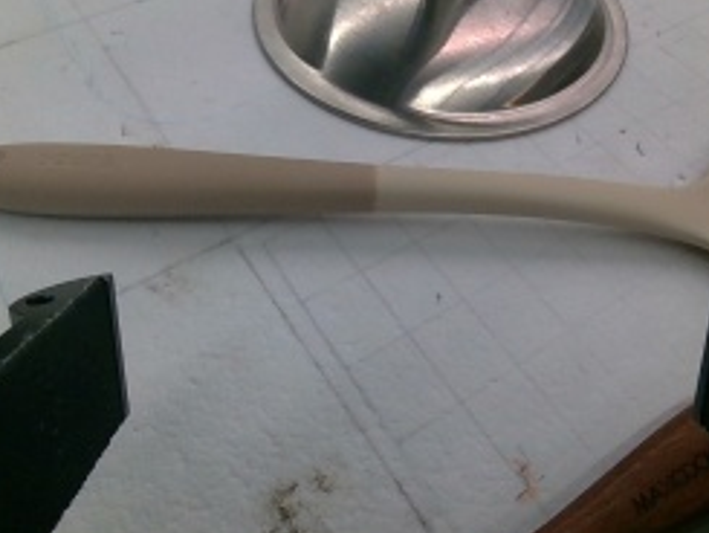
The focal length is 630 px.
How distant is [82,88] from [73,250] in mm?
72

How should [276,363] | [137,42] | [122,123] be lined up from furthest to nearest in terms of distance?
[137,42] → [122,123] → [276,363]

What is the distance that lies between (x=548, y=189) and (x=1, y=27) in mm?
213

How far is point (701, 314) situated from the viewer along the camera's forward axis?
0.589ft

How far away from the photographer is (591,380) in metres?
0.167

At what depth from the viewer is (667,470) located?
141 mm

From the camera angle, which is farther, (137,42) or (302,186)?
(137,42)

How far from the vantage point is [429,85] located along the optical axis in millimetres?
224

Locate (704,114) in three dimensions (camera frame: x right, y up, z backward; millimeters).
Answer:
(125, 54, -225)

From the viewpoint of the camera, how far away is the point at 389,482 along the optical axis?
0.151m

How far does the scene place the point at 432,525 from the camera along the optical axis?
145mm

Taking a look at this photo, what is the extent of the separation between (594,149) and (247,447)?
150 mm

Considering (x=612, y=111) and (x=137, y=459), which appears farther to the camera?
(x=612, y=111)

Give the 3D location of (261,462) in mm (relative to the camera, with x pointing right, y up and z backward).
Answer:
(-23, -47, -152)

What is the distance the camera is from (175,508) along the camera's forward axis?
14.5 centimetres

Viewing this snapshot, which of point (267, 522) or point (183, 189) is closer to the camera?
point (267, 522)

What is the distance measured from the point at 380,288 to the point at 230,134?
78 millimetres

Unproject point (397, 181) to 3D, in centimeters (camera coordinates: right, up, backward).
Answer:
(1.2, 2.4, -17.8)

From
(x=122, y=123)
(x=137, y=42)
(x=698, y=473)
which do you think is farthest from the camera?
(x=137, y=42)

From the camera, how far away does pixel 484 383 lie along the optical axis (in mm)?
165

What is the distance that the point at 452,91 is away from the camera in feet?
0.732

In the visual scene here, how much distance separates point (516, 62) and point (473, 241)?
0.273 feet

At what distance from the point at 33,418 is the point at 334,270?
11.7 centimetres
